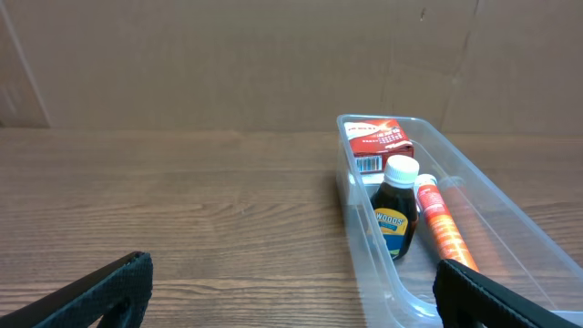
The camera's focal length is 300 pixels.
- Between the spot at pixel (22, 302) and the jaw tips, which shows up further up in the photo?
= the jaw tips
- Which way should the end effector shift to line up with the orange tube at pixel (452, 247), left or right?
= right
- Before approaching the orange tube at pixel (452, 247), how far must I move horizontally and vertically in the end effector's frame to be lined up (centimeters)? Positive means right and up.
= [16.2, -13.4]
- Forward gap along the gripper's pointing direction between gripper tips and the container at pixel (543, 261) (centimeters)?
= 9.3
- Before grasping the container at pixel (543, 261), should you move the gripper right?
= yes
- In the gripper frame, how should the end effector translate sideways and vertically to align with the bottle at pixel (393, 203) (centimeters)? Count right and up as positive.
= [9.8, -8.7]
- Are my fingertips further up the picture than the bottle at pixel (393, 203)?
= no
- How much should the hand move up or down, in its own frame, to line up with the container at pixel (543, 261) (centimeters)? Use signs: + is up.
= -8.7
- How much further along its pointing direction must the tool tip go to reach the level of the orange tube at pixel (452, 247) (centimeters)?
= 16.0
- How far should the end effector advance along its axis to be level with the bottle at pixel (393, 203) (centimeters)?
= 17.0
